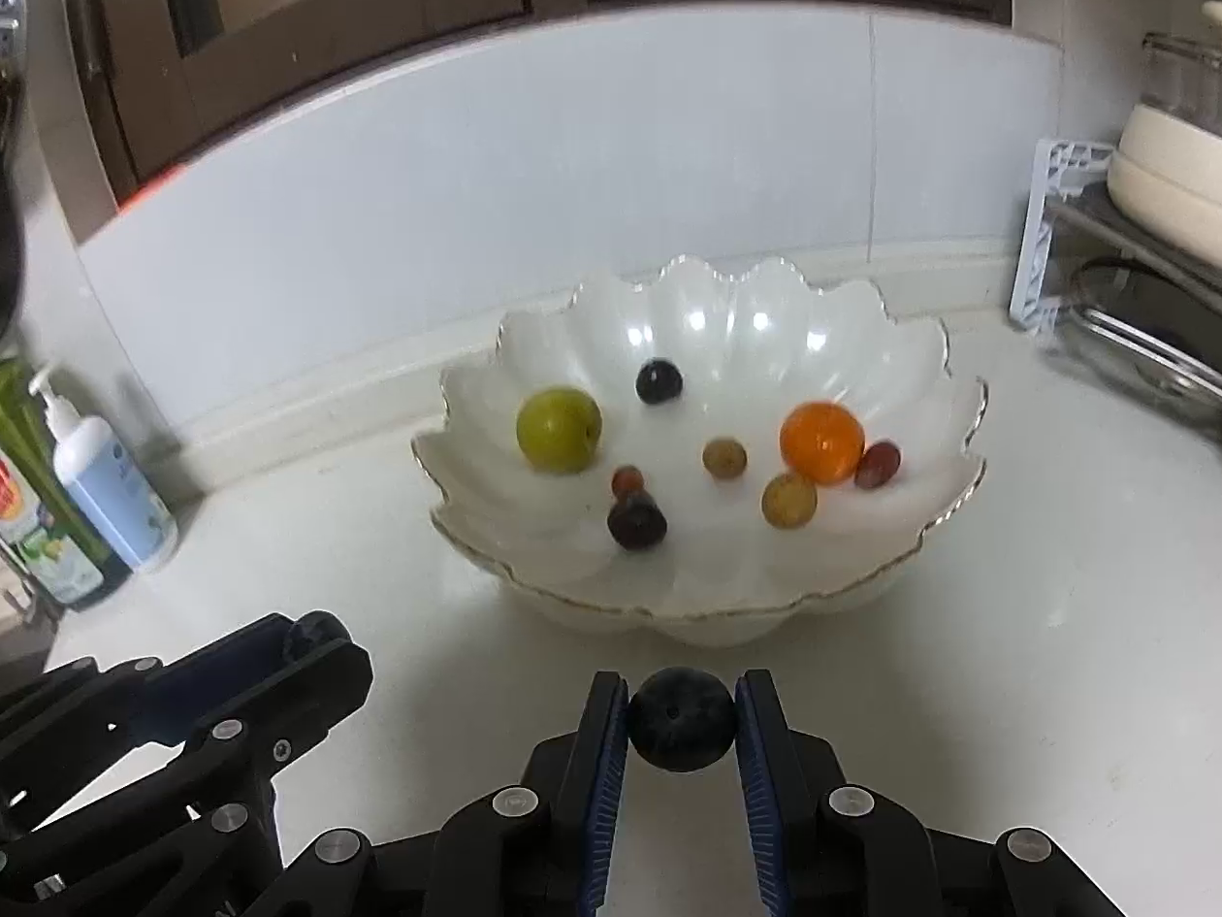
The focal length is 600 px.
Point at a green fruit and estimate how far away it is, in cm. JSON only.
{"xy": [562, 418], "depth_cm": 31.1}
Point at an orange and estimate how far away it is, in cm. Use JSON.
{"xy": [820, 436], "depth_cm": 29.3}
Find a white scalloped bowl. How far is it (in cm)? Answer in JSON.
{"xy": [760, 343], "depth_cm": 37.6}
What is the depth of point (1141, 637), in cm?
23.3
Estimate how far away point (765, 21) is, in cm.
27.3
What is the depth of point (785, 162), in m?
0.351
